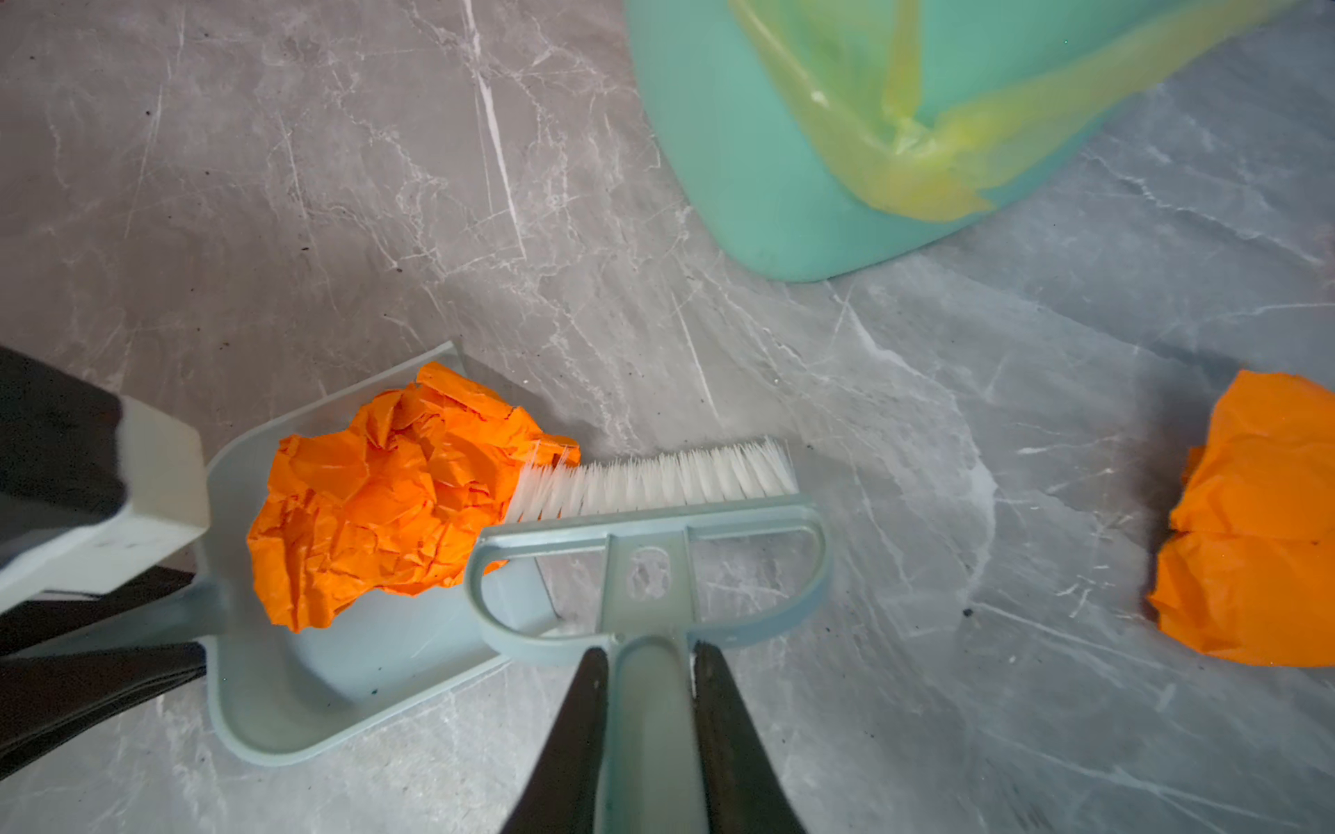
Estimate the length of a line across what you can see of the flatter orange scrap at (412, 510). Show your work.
Physical span ≈ 7.7 cm
Endpoints: (360, 410), (451, 585)
Apparent span = √((451 - 360)² + (585 - 410)²) = 197 px
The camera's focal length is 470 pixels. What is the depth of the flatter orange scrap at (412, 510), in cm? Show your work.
Distance = focal length · physical span / apparent span = 470 · 7.7 / 197 = 18.4 cm
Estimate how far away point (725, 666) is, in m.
0.078
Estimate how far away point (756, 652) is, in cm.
17.7
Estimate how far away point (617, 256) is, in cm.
23.8
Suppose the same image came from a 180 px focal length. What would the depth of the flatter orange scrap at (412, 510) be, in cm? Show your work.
Distance = focal length · physical span / apparent span = 180 · 7.7 / 197 = 7.0 cm
